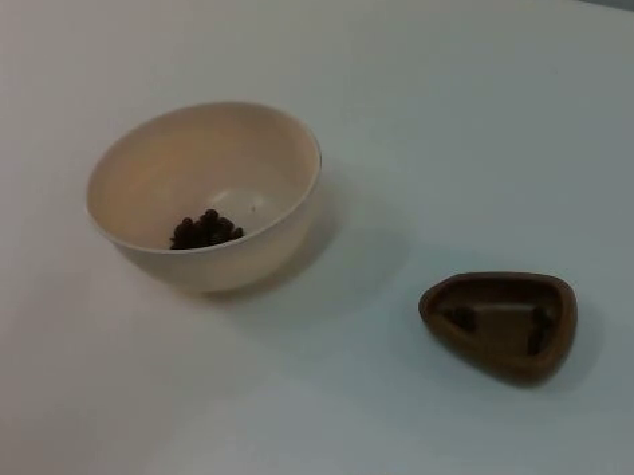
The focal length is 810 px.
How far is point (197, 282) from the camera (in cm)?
49.7
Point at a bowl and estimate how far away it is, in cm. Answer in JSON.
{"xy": [245, 161], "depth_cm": 57.9}
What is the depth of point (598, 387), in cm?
47.1
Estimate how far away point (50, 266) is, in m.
0.570
